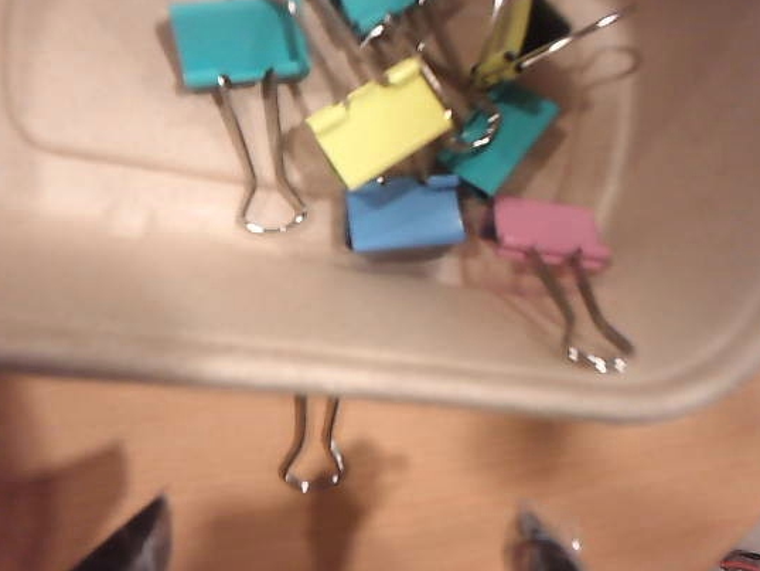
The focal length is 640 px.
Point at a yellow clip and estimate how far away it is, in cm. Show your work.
Position in the image: (367, 132)
Edges: (328, 155), (433, 92)
Size in pixels = √((433 - 328)² + (155 - 92)²) = 122 px
Physical size ≈ 2.5 cm
Depth = focal length · physical size / size in pixels = 640 · 2.5 / 122 = 13.1 cm
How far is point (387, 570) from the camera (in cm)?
15.8
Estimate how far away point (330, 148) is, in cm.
12.7
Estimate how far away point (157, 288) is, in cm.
11.1
